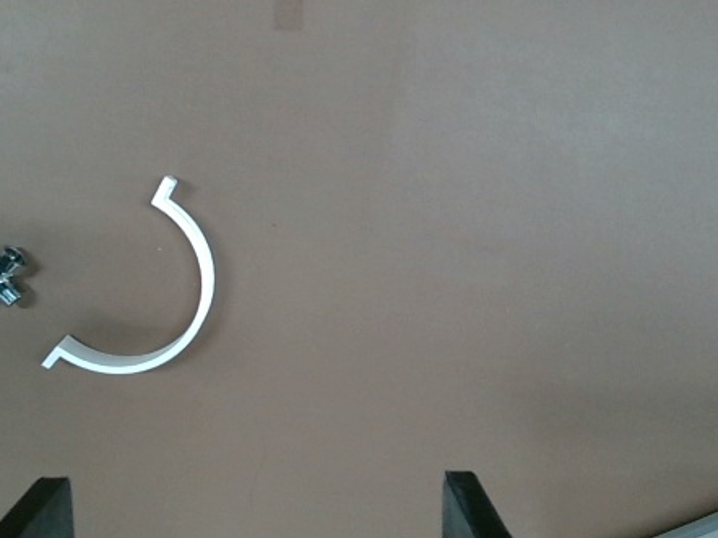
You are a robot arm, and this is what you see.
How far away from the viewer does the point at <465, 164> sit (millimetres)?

About 538 millimeters.

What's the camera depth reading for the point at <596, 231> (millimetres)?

About 561 millimeters.

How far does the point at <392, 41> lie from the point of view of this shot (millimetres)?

About 512 millimeters.

